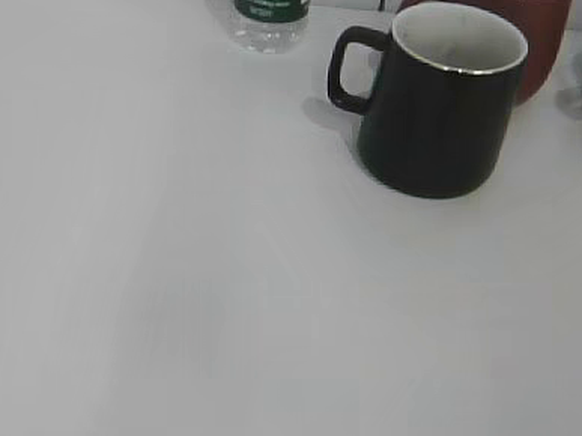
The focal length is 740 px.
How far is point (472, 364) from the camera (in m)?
0.374
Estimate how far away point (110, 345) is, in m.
0.364
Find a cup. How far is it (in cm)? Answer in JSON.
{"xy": [438, 105], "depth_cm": 41.8}
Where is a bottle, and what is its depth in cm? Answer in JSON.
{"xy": [268, 20], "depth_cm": 54.7}
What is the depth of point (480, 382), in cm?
36.6
